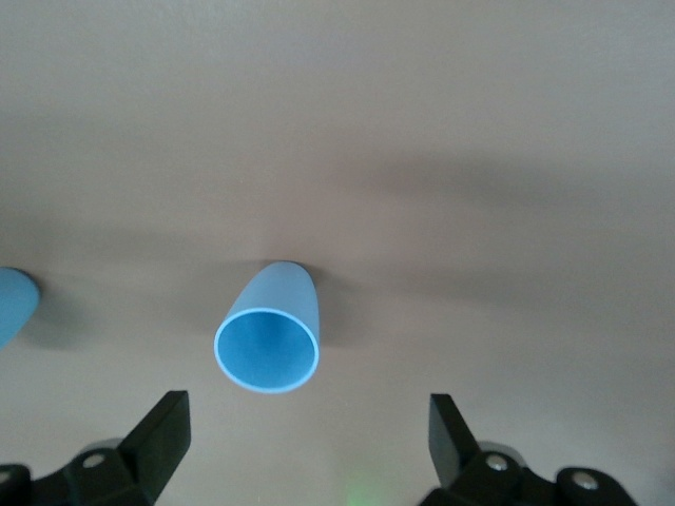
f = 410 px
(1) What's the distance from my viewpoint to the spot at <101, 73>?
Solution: About 321 millimetres.
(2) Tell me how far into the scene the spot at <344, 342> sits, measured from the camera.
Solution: About 425 millimetres.
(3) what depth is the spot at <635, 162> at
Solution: About 342 millimetres.
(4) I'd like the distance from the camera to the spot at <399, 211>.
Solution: About 364 millimetres.
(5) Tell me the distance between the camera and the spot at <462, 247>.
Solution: About 377 millimetres.
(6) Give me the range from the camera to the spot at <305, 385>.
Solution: About 450 millimetres.
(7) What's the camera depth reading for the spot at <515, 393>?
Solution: About 450 millimetres.
